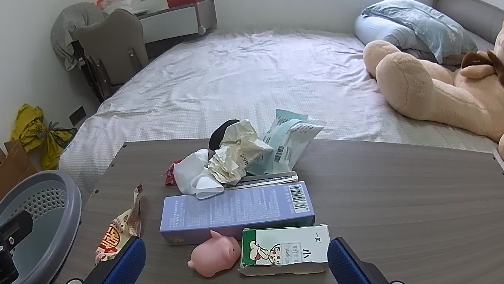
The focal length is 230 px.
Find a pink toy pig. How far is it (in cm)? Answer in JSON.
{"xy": [214, 255], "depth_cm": 19.4}
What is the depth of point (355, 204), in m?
0.24
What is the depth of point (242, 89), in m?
0.68
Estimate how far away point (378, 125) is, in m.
0.50
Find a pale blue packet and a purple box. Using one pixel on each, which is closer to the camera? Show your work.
Pale blue packet: pixel (285, 145), depth: about 26.8 cm
Purple box: pixel (237, 212), depth: about 21.6 cm
Compare the depths: 21.6 < 26.8
Closer: purple box
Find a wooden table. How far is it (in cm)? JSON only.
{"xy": [385, 208], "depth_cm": 22.9}
